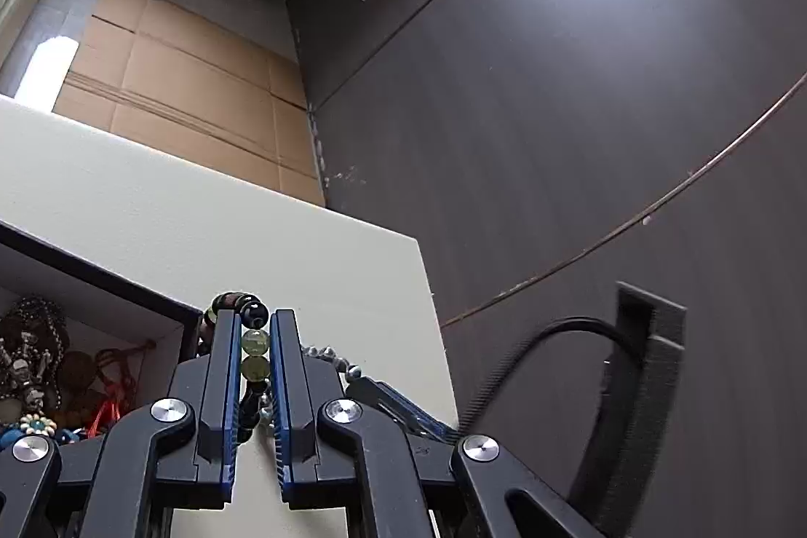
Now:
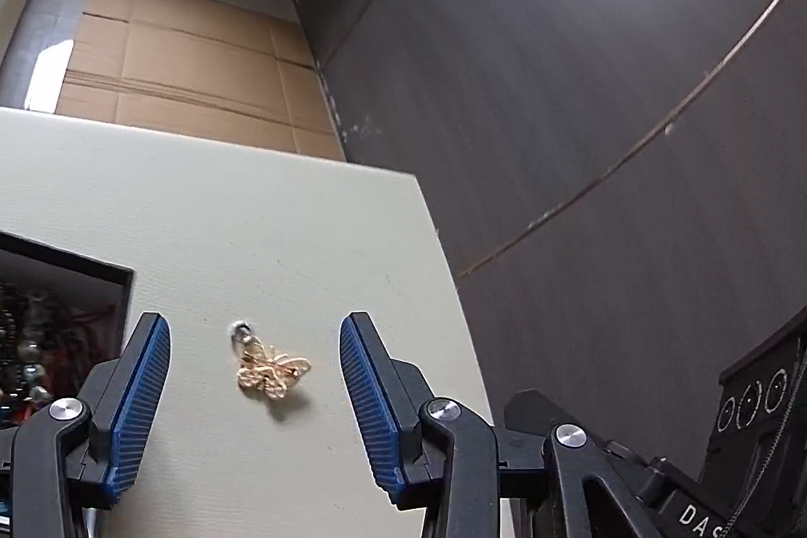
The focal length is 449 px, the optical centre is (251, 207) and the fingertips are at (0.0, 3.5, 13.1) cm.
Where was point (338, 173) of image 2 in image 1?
[345, 225]
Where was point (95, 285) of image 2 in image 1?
[141, 316]
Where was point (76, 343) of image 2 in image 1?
[114, 372]
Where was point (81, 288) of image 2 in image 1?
[119, 317]
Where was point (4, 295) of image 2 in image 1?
[48, 315]
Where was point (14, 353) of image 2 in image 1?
[56, 378]
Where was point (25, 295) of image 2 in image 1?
[63, 317]
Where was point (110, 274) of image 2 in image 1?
[164, 307]
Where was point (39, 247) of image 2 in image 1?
[93, 270]
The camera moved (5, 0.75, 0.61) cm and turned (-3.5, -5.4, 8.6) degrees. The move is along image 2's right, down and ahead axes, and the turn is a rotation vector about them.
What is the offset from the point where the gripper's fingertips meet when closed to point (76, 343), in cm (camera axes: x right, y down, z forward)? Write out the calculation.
In image 1: (114, 372)
Lens distortion: too large to triangulate
Depth by eye ~ 18.9 cm
Right of the camera ~ -8.1 cm
Down from the camera ~ 6.3 cm
Offset = (right, down, depth) - fingertips = (-8.1, 6.3, 18.9) - (0.0, 3.5, 13.1) = (-8.1, 2.8, 5.8) cm
Is that point where the fingertips would close? no
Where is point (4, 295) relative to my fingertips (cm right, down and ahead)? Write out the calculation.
In image 1: (48, 315)
Lens distortion: too large to triangulate
Depth by eye ~ 17.6 cm
Right of the camera ~ -11.1 cm
Down from the camera ~ 3.9 cm
Offset = (right, down, depth) - fingertips = (-11.1, 3.9, 17.6) - (0.0, 3.5, 13.1) = (-11.1, 0.4, 4.5) cm
Is that point where the fingertips would close? no
